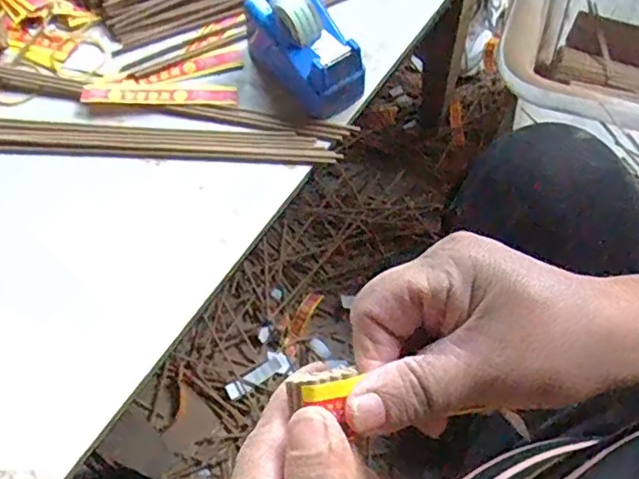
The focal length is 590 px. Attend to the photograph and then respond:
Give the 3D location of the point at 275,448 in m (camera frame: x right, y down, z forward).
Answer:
(-0.014, 0.069, 0.196)

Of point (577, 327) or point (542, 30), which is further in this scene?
point (542, 30)

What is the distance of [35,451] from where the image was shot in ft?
1.178

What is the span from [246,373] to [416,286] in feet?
2.066

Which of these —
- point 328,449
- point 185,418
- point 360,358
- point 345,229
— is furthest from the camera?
point 345,229

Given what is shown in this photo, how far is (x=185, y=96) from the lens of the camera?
0.470 metres

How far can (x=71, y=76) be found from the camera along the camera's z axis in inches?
18.84

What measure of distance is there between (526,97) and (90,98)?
1.413 ft

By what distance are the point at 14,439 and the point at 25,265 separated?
11.8 cm

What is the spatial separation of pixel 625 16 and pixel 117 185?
32.17 inches

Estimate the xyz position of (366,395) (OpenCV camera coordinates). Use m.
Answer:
(0.015, 0.052, 0.195)

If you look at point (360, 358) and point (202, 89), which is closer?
point (360, 358)

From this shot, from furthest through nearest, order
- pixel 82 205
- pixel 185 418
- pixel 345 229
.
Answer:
pixel 345 229
pixel 185 418
pixel 82 205

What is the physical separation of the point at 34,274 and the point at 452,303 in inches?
12.72

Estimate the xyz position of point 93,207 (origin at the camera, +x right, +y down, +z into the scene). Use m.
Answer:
(-0.165, -0.023, 0.439)

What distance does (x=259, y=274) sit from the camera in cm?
86.1

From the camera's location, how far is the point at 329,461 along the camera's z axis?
18.4 cm

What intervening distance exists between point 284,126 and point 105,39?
0.178m

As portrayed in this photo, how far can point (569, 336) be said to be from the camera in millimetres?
196

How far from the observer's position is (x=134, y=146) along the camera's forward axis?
1.492ft

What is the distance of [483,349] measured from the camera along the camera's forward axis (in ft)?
0.640

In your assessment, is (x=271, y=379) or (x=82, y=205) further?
(x=271, y=379)

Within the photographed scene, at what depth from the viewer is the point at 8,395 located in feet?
1.228
